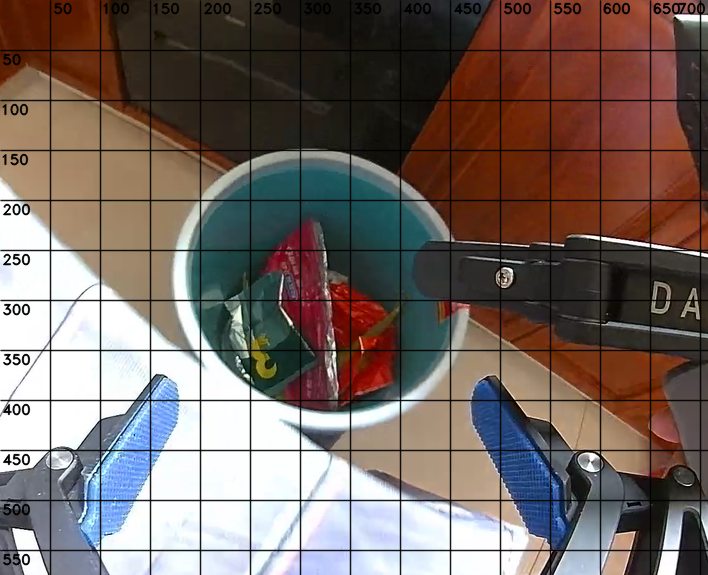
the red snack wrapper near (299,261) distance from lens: 43 cm
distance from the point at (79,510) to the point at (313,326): 35 cm
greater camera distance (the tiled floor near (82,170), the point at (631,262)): the tiled floor near (82,170)
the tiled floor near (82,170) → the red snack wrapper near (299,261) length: 64 cm
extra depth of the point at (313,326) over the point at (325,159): 6 cm
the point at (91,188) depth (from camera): 67 cm
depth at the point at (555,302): 9 cm
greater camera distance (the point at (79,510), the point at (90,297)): the point at (90,297)
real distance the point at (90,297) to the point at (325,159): 24 cm
